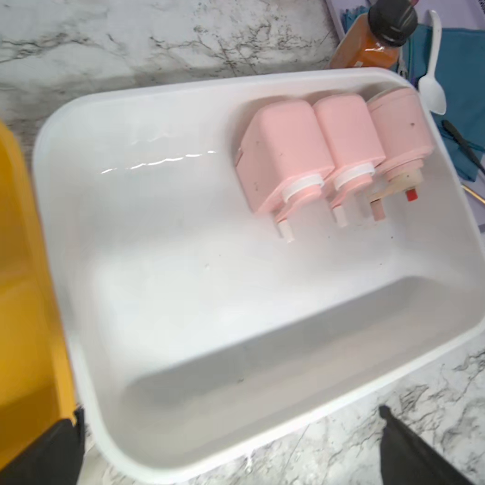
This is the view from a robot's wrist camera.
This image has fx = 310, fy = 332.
How much jaw opening does the pink sharpener at pixel column 282, row 160 require?
Options: 8 cm | 12 cm
-> 8 cm
What's the range from the camera to the pink sharpener at pixel column 282, row 160?
Options: 72 cm | 24 cm | 41 cm
-> 24 cm
